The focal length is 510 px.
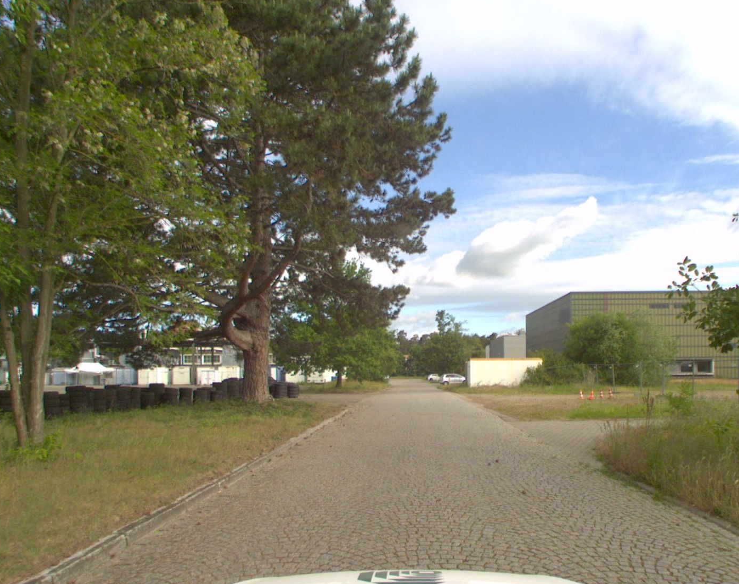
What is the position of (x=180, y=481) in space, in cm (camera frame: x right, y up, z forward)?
(-248, -246, 657)

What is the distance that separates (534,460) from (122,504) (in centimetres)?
658

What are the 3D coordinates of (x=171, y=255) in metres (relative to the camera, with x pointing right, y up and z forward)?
(-3.33, 0.56, 9.06)

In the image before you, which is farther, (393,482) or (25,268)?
(25,268)

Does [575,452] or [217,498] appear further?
[575,452]

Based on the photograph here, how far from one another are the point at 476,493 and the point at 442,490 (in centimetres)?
45

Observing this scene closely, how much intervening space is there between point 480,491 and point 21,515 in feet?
16.7

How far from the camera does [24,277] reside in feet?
26.2

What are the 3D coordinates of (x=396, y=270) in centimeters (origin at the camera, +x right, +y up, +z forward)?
(109, 73, 2034)

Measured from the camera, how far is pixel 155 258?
8.56m

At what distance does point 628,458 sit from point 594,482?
1.18 m

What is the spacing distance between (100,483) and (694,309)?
8.36 metres

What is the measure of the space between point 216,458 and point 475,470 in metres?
4.28

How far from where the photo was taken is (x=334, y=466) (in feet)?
27.9

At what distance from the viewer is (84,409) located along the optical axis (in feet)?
51.8

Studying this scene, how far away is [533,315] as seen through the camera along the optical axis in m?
74.8

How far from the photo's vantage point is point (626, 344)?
135 feet

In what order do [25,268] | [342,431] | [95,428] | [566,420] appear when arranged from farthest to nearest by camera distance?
1. [566,420]
2. [342,431]
3. [95,428]
4. [25,268]

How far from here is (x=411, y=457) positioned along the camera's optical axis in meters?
9.18

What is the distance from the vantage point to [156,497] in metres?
5.90

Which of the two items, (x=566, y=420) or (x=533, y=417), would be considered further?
(x=533, y=417)

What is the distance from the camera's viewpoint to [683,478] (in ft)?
20.3

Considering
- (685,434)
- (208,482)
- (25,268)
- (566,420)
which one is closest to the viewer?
(208,482)
